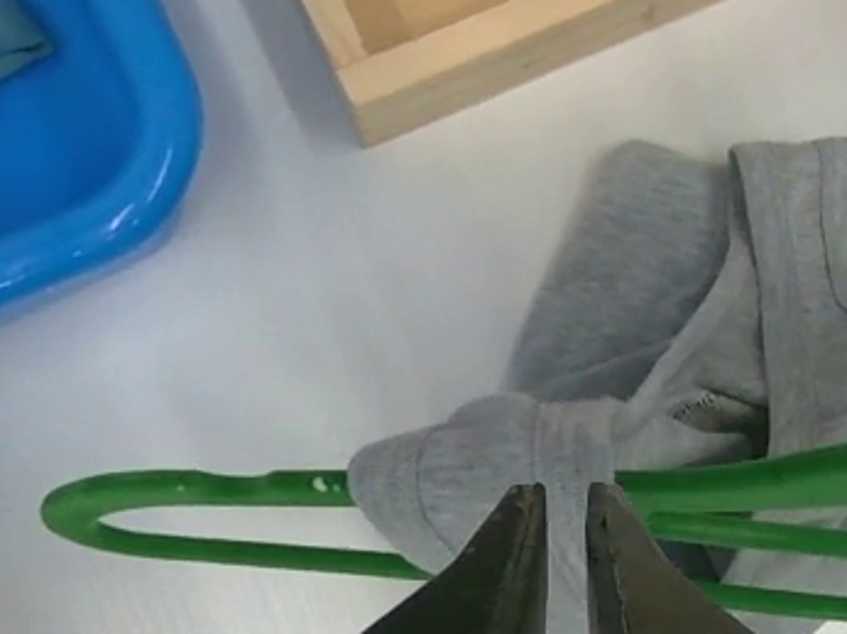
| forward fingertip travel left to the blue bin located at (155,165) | 137 mm |
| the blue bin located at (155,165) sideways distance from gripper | 116 mm left |
